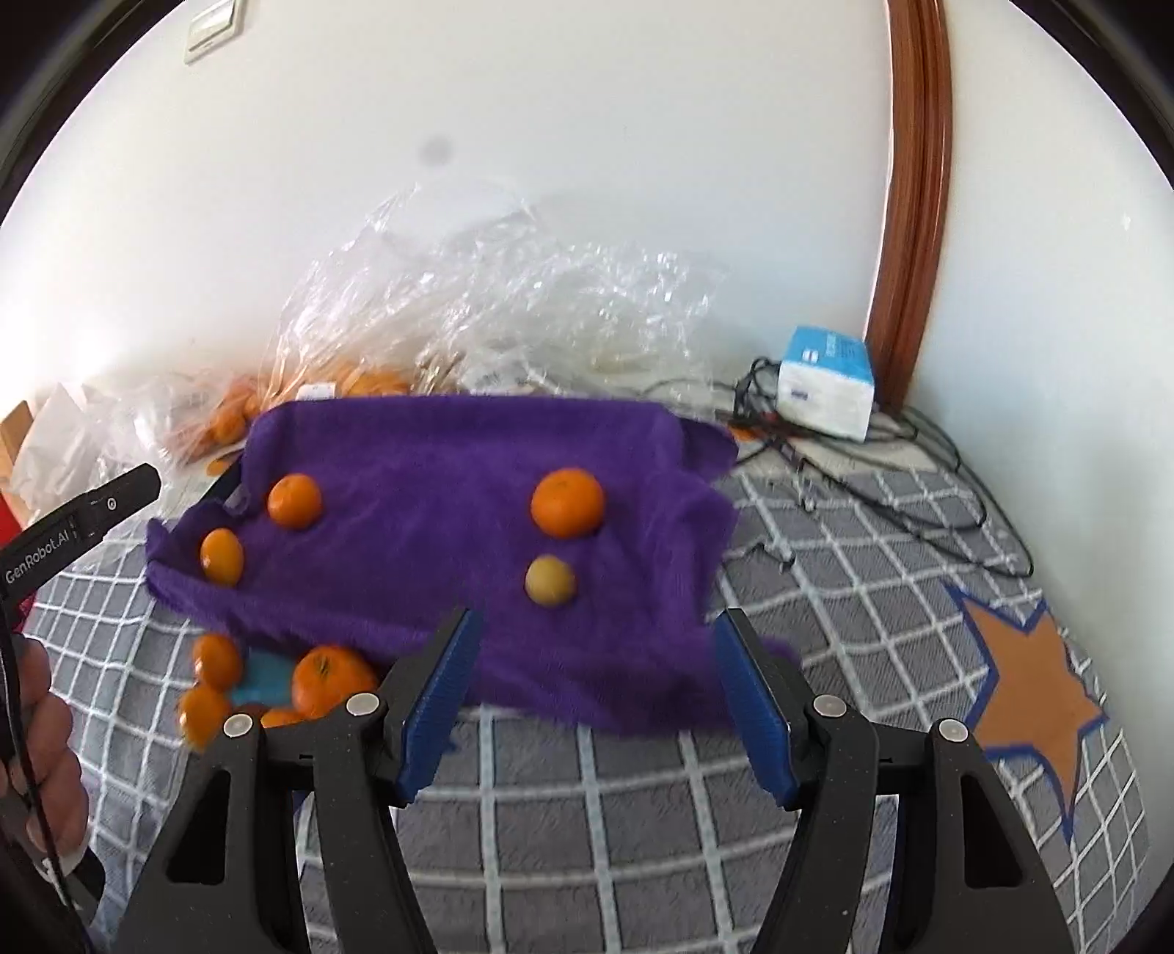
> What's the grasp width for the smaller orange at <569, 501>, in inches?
1.6
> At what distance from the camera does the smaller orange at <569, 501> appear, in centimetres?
24.7
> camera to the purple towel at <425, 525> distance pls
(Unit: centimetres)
26.6
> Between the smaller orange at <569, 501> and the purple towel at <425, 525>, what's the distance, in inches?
3.7
